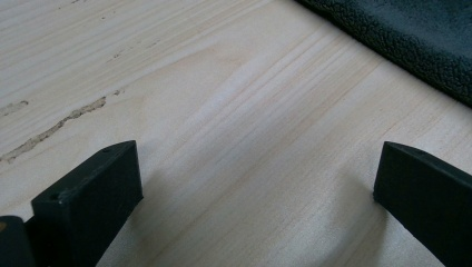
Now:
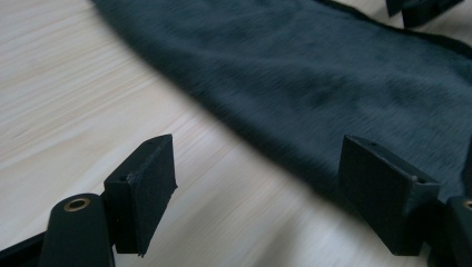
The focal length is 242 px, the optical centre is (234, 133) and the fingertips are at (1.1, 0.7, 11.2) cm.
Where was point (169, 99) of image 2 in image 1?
[296, 16]
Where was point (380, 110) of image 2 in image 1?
out of view
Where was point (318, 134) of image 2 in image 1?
out of view
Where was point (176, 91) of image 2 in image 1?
[302, 9]
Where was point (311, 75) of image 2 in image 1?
out of view
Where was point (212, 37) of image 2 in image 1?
out of view
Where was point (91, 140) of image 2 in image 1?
[224, 52]
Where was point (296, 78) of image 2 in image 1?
out of view
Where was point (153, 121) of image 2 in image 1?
[284, 36]
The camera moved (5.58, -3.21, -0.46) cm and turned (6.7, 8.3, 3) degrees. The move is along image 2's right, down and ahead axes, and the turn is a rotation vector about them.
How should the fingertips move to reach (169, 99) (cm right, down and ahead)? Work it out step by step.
In image 1: (296, 16)
Lens distortion: small
Without the rotation = (296, 16) rotated by (-6.7, -8.3, -3) degrees = (253, 50)
Disparity in x = 253 - 169 = 84 px
Pixels from centre = 253 - 234 = 19 px
Depth = (focal length * move right - pixels from centre * move ahead) / disparity = (242 * 5.58 - 19 * (-0.46)) / 84 = (1350.36 - (-8.74)) / 84 = 1359.1 / 84 = 16.2 cm
Right of the camera = (x - centre x) * depth / focal length = (169 - 234) * 16.2 / 242 = -4.4 cm
Down from the camera = (y - centre y) * depth / focal length = (99 - 133) * 16.2 / 242 = -2.3 cm
Offset = (right, down, depth) - fingertips = (-4.4, -2.3, 16.2) - (1.1, 0.7, 11.2) = (-5.5, -3.0, 5.0) cm
Would closing now pinch that exact spot? no
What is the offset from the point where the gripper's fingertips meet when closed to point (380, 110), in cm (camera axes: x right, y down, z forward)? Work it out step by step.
In image 1: out of view, so can't triangulate
Estimated depth: about 16.8 cm
Right of the camera = (x - centre x) * depth / focal length = (380 - 234) * 16.8 / 242 = 10.1 cm
Down from the camera = (y - centre y) * depth / focal length = (110 - 133) * 16.8 / 242 = -1.6 cm
Offset = (right, down, depth) - fingertips = (10.1, -1.6, 16.8) - (1.1, 0.7, 11.2) = (9.0, -2.3, 5.6) cm
Would closing now pinch that exact spot? no
